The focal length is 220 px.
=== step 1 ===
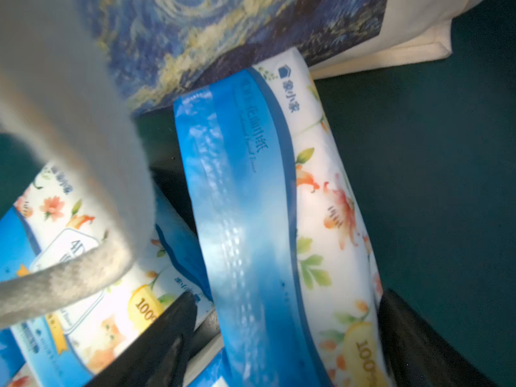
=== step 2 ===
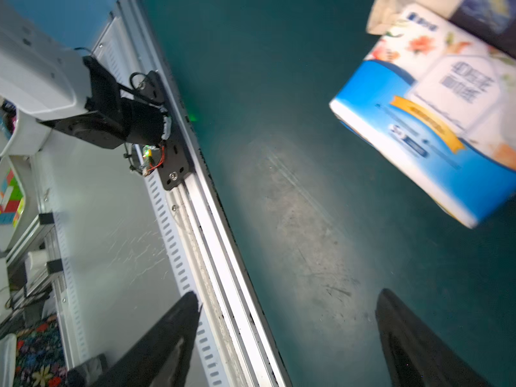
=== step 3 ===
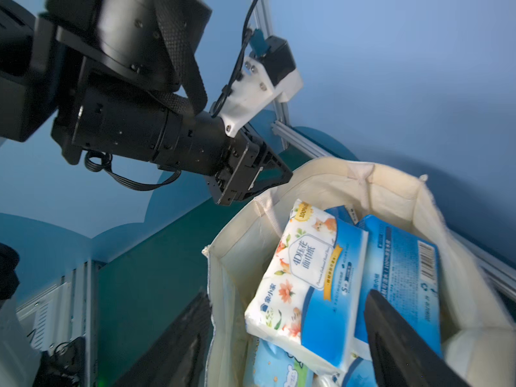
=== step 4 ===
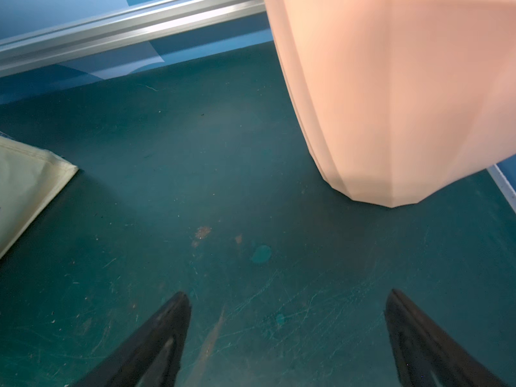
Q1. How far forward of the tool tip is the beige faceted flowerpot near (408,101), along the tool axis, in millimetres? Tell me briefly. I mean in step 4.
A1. About 36 millimetres, forward only.

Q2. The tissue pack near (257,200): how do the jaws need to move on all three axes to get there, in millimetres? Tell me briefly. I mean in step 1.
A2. 10 millimetres left, 45 millimetres up and 11 millimetres forward from the fingertips.

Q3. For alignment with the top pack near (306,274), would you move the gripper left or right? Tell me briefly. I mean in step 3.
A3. Right, I think.

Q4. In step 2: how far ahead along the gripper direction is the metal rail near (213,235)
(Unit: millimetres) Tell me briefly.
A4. I'd say 198 millimetres.

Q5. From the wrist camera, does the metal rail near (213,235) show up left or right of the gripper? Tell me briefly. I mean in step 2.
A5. Left, that's it.

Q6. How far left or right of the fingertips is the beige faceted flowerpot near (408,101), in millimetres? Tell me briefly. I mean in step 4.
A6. Should be 53 millimetres right.

